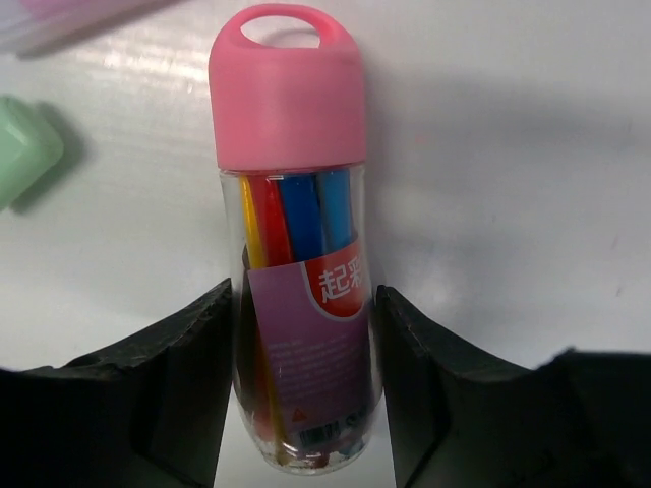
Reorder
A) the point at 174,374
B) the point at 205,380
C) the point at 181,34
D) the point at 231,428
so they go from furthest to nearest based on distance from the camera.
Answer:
the point at 231,428, the point at 181,34, the point at 205,380, the point at 174,374

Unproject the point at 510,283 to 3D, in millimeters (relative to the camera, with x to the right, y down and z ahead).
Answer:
(70, 14, 152)

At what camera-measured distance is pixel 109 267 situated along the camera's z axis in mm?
151

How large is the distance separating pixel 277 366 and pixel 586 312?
0.12 m

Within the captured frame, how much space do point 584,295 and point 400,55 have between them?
11.4 centimetres

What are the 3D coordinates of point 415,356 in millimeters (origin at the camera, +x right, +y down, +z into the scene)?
(19, 23, 86)

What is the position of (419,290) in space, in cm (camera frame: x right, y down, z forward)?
(3.6, 1.6, 15.3)

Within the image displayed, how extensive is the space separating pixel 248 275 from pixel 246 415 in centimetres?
4.7

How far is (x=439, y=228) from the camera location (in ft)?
0.48

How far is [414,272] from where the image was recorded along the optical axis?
0.15 m

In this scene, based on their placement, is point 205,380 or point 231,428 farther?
point 231,428

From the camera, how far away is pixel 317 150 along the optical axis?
10.4 cm

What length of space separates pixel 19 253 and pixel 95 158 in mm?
50

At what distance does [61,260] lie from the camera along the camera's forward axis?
150 millimetres

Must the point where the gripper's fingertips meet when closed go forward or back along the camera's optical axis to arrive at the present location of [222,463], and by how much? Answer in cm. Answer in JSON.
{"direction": "forward", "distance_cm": 3.1}

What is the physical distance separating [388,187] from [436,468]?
0.299ft

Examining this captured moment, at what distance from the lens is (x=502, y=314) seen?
0.511 feet

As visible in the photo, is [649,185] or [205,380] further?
[649,185]

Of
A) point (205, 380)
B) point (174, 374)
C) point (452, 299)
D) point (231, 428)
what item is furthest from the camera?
point (231, 428)

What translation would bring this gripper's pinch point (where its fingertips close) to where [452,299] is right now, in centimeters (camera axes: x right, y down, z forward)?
(5.5, 0.3, 0.5)

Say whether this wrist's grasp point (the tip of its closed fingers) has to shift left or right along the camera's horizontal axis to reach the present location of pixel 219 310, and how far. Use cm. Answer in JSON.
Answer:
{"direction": "left", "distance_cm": 2.5}

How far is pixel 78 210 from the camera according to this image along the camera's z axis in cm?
14.4

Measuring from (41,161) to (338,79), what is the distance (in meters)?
0.10

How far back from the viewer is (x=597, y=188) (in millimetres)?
140

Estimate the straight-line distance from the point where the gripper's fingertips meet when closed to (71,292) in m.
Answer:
0.09

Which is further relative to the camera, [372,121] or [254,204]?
[372,121]

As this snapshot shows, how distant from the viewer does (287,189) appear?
0.11 m
